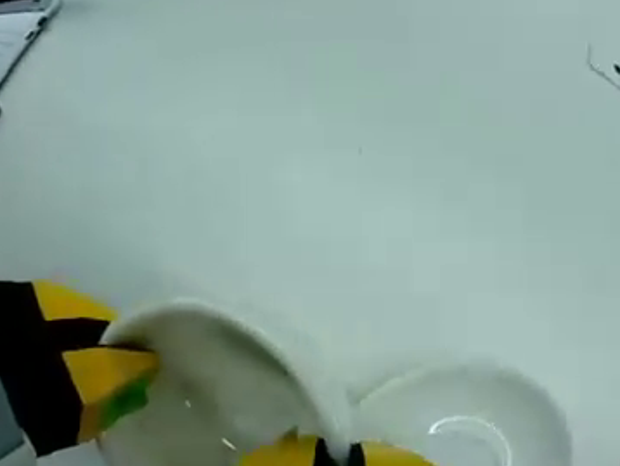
[request] what depth is the cup at (206, 394) at
Measure in inches. Leave out the unit.
[reply] 5.0
[request] what depth is the surface at (101, 155) at
Measure in inches. Leave out the unit.
[reply] 10.2
[request] what depth is the table at (400, 73) at
Measure in inches. Leave out the unit.
[reply] 9.3
[request] what depth is the surface at (47, 229) at
Measure in inches. Leave out the unit.
[reply] 9.9
[request] what depth is the surface at (264, 394) at
Measure in inches. Leave out the unit.
[reply] 4.8
[request] what depth is the surface at (134, 290) at
Measure in inches. Leave out the unit.
[reply] 8.8
